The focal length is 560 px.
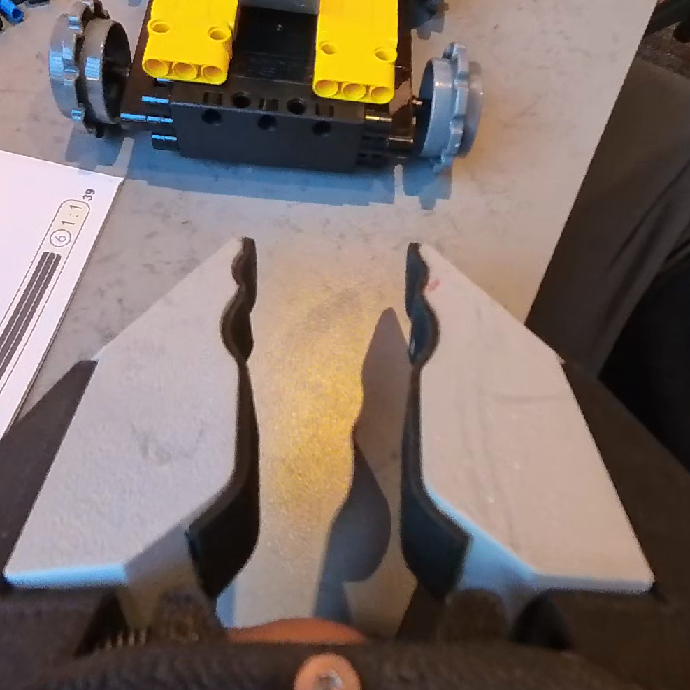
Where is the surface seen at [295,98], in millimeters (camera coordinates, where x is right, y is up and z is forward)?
(-14, 73, 159)

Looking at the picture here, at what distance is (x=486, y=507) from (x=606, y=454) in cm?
2.0

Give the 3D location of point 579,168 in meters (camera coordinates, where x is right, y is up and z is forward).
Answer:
(0.086, 0.066, 0.203)

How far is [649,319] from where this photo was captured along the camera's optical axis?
261mm

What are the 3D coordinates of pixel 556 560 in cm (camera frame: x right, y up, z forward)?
(2.4, -2.4, 6.7)

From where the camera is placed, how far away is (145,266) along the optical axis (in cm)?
16.9

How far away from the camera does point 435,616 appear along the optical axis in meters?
0.150

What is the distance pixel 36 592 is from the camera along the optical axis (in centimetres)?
6.3

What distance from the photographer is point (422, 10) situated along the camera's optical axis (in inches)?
8.73

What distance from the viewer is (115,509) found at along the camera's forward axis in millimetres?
71

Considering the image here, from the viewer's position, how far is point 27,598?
63 mm

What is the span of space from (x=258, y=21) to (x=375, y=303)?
95mm

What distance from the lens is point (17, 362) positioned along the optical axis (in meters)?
0.154

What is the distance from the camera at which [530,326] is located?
0.277m
